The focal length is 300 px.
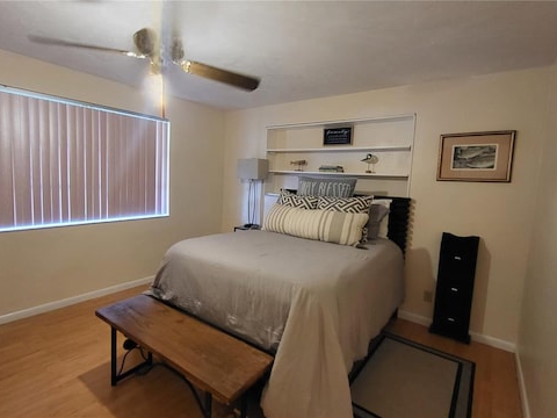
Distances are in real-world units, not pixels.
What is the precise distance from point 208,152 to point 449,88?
2.76m

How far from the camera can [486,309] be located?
108 inches

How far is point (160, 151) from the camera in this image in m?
3.50

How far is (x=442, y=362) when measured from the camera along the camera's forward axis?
235cm

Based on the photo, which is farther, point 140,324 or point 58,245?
point 58,245

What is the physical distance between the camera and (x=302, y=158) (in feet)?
12.5

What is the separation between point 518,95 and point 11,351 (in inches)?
168

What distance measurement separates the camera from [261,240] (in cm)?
258

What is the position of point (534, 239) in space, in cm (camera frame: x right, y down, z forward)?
(183, 22, 240)

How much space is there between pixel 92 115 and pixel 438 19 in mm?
2915

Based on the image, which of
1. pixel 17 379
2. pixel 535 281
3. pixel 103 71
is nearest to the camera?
pixel 17 379

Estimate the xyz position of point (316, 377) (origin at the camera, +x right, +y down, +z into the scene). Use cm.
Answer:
(18, 84, 152)

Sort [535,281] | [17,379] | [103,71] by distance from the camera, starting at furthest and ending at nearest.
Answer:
1. [103,71]
2. [535,281]
3. [17,379]

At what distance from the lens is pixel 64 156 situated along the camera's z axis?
264 cm

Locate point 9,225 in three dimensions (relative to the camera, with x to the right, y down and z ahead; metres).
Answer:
(-2.30, 0.14, 2.34)

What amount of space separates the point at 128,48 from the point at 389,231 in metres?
2.72

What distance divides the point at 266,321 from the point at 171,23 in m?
1.87

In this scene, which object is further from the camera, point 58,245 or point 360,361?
point 58,245

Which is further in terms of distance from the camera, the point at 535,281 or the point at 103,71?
the point at 103,71

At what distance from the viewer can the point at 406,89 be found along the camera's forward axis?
2985 mm

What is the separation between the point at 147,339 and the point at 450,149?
9.22 ft

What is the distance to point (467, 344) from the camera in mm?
2677

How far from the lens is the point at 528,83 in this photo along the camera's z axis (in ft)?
8.26
